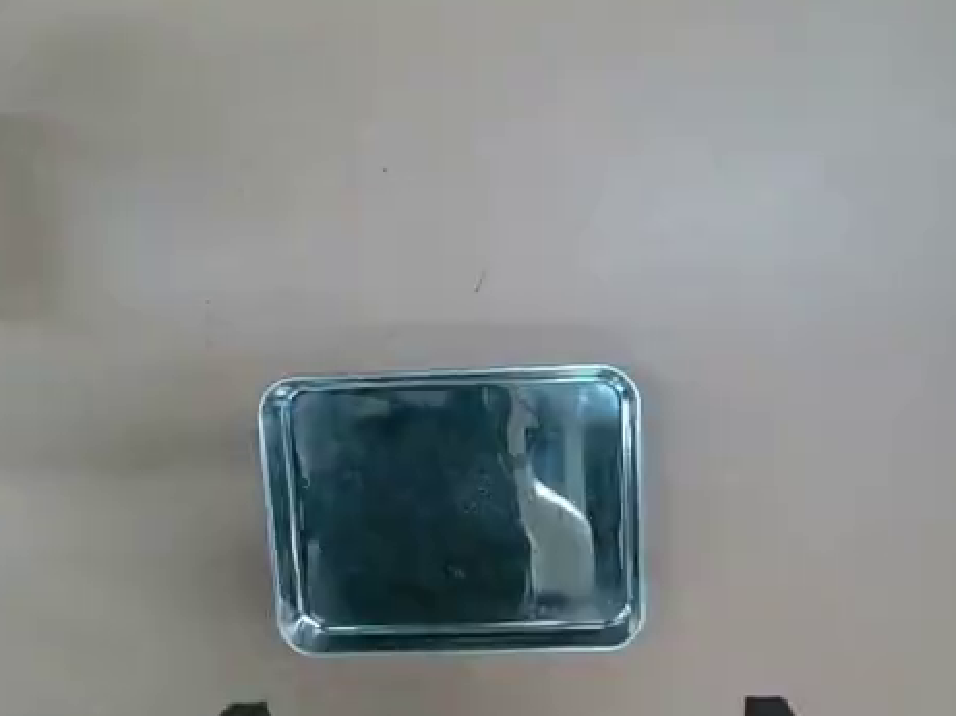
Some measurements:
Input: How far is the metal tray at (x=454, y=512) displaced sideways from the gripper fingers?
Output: Should be 68 millimeters to the left.
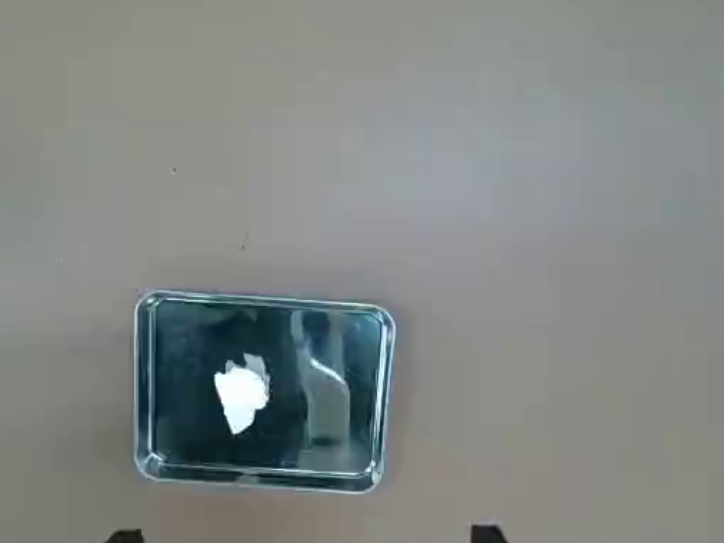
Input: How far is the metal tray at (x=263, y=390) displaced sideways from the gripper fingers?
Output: Should be 77 millimeters to the left.
